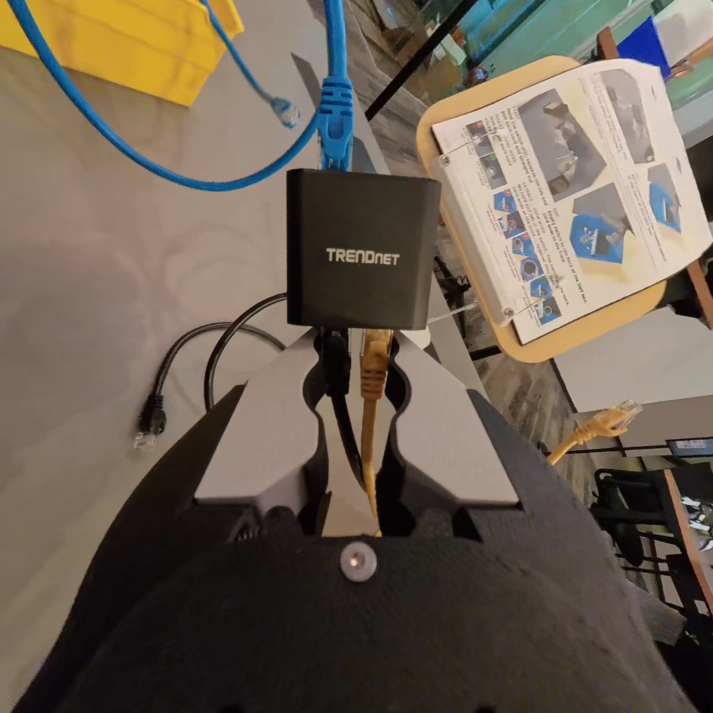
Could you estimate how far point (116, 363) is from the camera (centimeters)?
22.2

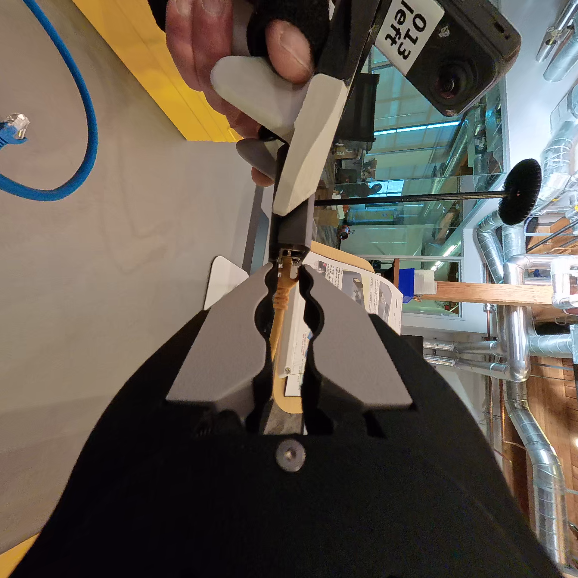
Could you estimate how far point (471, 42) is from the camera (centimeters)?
13.3

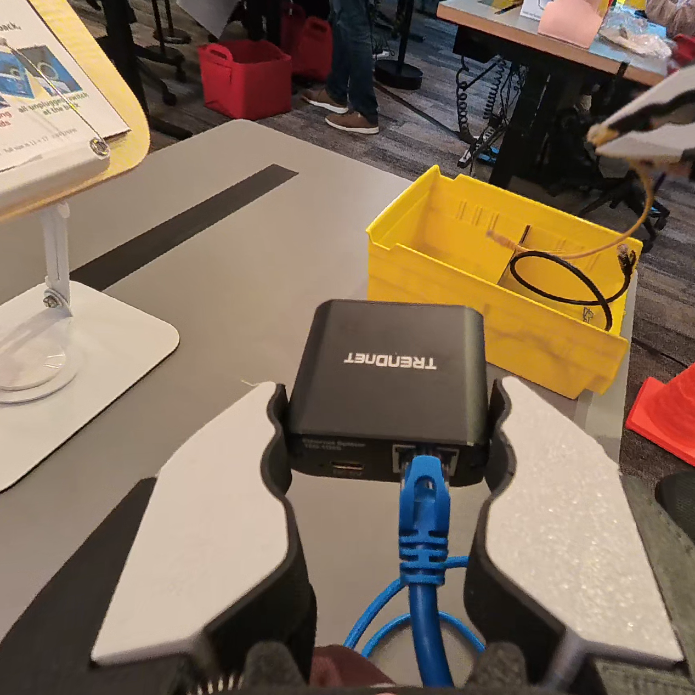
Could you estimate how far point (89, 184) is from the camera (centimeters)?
37.3

